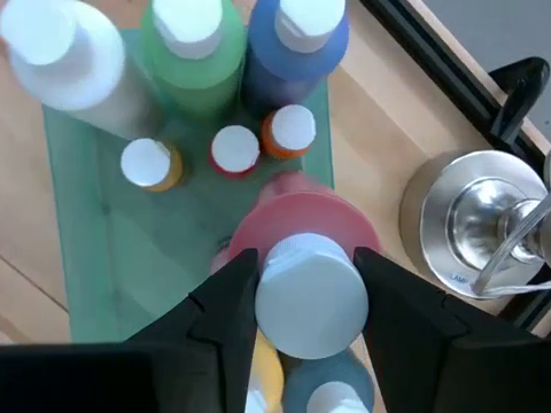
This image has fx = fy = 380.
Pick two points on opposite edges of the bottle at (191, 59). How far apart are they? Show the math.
True size ≈ 4.5 cm
Edges: (146, 59), (242, 59)
Size in the image = 242 − 146 = 96 px
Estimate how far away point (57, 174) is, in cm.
24.6
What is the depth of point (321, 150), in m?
0.260
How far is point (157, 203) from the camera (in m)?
0.308
